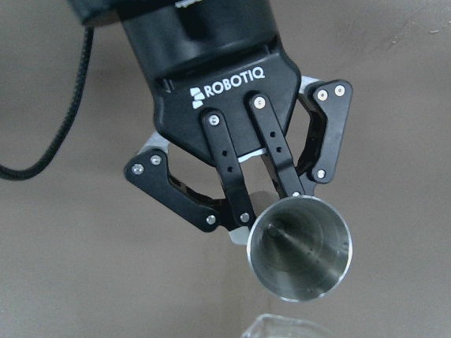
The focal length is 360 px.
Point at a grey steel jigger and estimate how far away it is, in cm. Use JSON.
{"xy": [300, 243], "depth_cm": 19.2}
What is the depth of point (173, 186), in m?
0.186
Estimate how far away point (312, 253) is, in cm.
17.9
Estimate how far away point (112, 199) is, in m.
0.365
